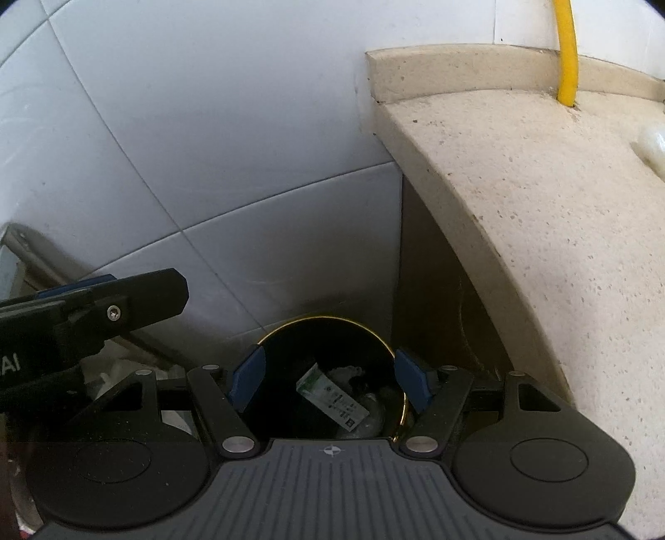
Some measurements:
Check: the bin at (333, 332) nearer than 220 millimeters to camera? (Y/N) N.
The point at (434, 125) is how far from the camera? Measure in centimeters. 18.5 centimeters.
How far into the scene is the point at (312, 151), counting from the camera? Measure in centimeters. 25.1 centimeters.
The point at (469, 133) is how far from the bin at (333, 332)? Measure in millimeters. 340 millimeters.
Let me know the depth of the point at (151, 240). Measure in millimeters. 277 millimeters.
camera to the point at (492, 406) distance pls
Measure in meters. 0.081 meters.
